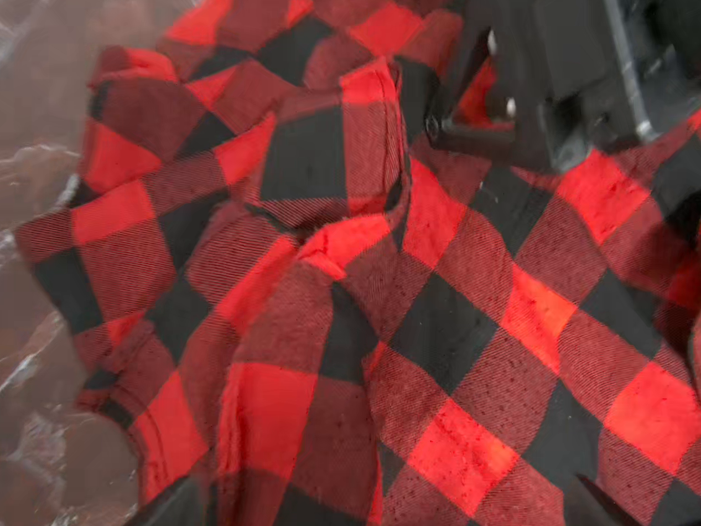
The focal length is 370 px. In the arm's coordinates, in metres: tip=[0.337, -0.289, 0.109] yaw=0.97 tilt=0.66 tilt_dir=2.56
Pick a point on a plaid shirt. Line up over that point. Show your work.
Plaid shirt: at (383, 332)
Spot straight below the gripper: (383, 433)
Offset right in the image: about 0.001 m
Offset up in the image: about 0.047 m
Image right, in the arm's axes = (cos(yaw), sin(yaw)) = (cos(0.97), sin(0.97)) = (0.565, 0.825)
Image up, in the arm's axes = (-sin(yaw), cos(yaw)) = (-0.825, 0.565)
Move = offset right * image right + offset up * image up = 0.001 * (0.565, 0.825) + 0.047 * (-0.825, 0.565) = (-0.038, 0.027) m
New position = tip + move = (0.337, -0.289) + (-0.038, 0.027) = (0.299, -0.262) m
Distance to move = sqrt((-0.038)^2 + 0.027^2) = 0.047 m
Already lined up (within 0.02 m)? 0.047 >= 0.02, so no
